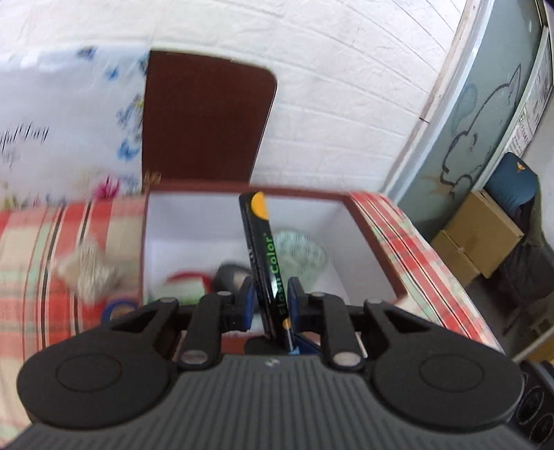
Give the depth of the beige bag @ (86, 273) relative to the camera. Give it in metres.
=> Approximately 0.239 metres.
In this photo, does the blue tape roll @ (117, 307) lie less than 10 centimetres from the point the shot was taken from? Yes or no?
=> No
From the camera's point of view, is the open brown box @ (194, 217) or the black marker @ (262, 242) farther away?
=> The open brown box, it's more distant.
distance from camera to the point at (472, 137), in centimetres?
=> I'd say 78.6 centimetres.
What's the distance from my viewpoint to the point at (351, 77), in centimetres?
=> 44.5 centimetres, roughly.
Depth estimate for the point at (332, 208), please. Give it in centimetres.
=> That's 38.5 centimetres.
